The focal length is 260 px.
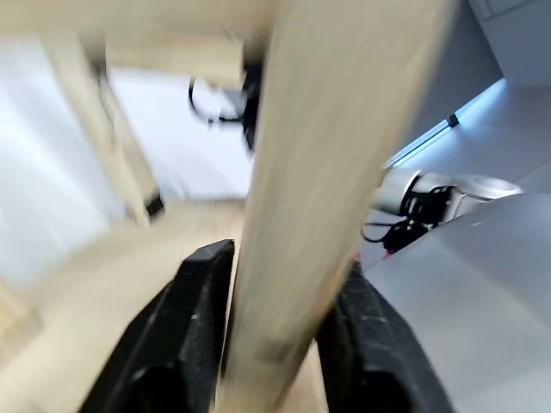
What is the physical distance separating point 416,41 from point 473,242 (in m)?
0.218

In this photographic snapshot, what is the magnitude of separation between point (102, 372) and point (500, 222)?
0.847 ft

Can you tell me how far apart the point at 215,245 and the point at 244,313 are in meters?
0.030

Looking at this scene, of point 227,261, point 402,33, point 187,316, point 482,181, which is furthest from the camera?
point 482,181

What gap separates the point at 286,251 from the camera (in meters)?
0.052

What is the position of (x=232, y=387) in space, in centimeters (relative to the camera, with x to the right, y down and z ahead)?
(-1.3, 4.8, 7.7)

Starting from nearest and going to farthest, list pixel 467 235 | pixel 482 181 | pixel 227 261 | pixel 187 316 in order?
pixel 187 316 < pixel 227 261 < pixel 467 235 < pixel 482 181

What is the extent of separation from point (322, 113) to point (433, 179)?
35.0cm

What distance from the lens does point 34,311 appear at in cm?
13.6

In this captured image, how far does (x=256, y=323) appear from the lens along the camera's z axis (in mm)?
62

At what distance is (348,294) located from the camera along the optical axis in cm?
6.3

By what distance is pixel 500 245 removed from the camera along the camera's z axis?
18.7cm

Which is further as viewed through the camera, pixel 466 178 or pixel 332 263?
pixel 466 178

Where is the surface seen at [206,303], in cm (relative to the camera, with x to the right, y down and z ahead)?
(-1.7, 1.9, 6.5)

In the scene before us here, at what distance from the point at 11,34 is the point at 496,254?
27.4cm

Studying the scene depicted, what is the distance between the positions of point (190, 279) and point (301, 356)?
1.40 inches

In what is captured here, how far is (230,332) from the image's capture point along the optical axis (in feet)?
0.227

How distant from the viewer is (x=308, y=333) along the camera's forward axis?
6.4 centimetres

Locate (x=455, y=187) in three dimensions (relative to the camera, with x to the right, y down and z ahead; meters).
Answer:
(0.209, -0.044, 0.305)

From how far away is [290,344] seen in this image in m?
0.065

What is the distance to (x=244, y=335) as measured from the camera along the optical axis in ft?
0.215

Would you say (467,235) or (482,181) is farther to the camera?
(482,181)

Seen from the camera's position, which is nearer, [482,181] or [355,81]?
[355,81]
